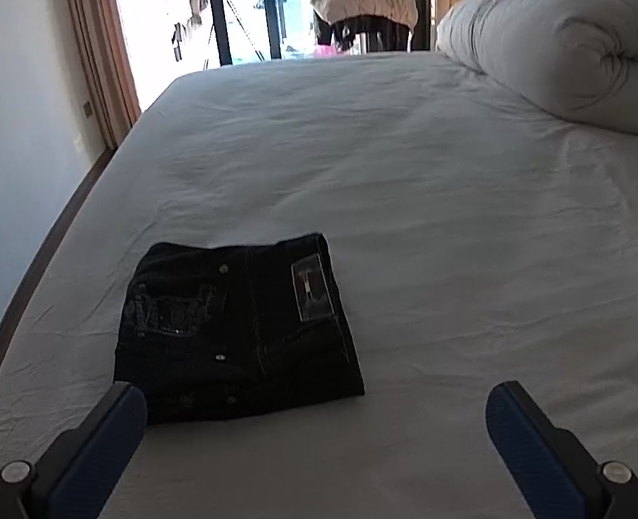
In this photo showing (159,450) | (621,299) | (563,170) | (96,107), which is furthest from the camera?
(96,107)

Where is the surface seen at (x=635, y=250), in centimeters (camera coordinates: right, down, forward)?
(48.0, -1.3, 50.0)

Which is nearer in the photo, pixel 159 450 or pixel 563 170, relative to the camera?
pixel 159 450

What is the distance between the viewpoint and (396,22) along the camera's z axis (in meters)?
1.908

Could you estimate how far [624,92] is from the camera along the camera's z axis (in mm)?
700

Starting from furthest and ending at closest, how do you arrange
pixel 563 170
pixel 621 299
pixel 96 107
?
pixel 96 107, pixel 563 170, pixel 621 299

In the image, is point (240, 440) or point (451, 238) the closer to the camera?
point (240, 440)

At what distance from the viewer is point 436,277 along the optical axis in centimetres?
48.3

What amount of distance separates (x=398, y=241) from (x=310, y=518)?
1.173 feet

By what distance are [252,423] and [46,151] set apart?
7.354 feet

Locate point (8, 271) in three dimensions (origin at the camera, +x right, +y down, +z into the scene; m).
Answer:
(-1.418, 0.055, 1.523)

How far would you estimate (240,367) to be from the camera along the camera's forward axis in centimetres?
34.0

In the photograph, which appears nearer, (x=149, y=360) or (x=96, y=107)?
(x=149, y=360)

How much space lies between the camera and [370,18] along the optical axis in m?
1.834

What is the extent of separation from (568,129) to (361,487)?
2.777 feet

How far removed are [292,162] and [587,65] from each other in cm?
65.7

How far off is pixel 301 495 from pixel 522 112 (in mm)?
888

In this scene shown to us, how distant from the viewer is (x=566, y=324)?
412mm

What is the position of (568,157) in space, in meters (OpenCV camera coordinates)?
(0.488, -0.199, 0.695)

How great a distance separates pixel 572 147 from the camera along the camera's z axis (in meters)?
0.718

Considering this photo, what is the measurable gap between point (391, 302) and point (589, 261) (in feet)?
0.976

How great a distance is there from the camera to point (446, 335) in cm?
41.4

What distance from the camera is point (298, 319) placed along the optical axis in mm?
381
